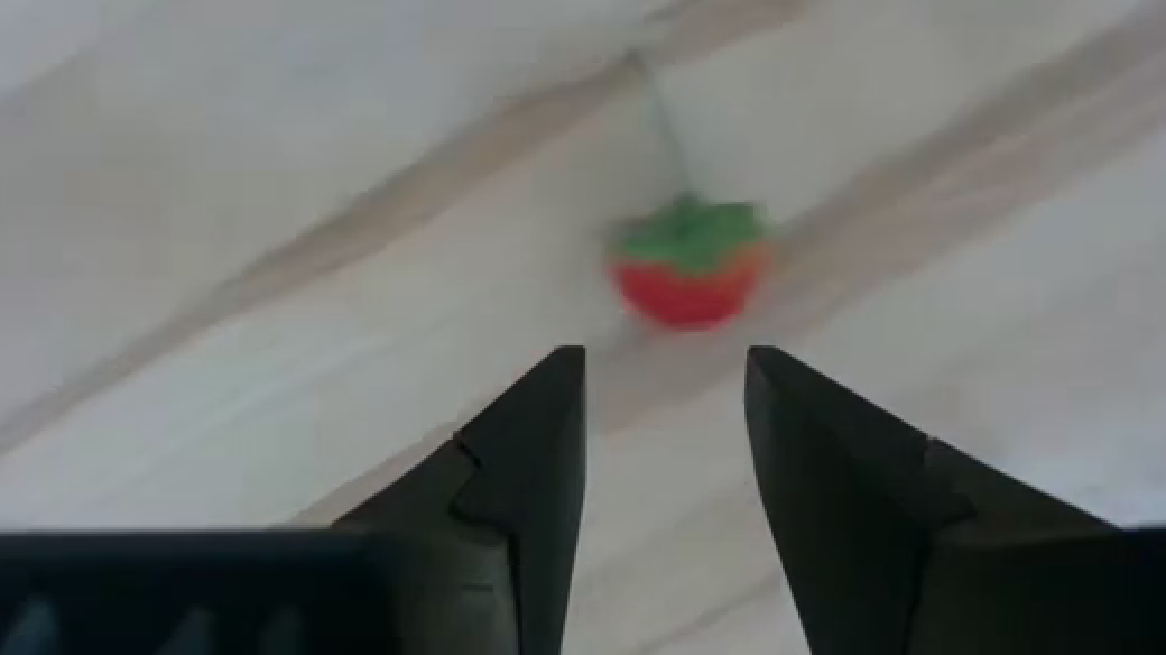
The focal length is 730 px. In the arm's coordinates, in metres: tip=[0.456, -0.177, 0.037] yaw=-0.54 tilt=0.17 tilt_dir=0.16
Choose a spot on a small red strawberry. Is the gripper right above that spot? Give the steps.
Small red strawberry: pixel (685, 268)
Where the gripper would land: (637, 315)
Offset right in the image ~ 0.008 m
Offset up in the image ~ 0.010 m
Image right, in the arm's axes = (cos(yaw), sin(yaw)) = (cos(-0.54), sin(-0.54)) = (0.858, -0.514)
Image up, in the arm's axes = (-sin(yaw), cos(yaw)) = (0.514, 0.858)
Move = offset right * image right + offset up * image up = 0.008 * (0.858, -0.514) + 0.010 * (0.514, 0.858) = (0.012, 0.004) m
Target = tip + move = (0.456, -0.177) + (0.012, 0.004) = (0.468, -0.173) m
Length of the move = sqrt(0.012**2 + 0.004**2) = 0.013 m
Lined up (within 0.02 m)? 0.013 < 0.02, so yes
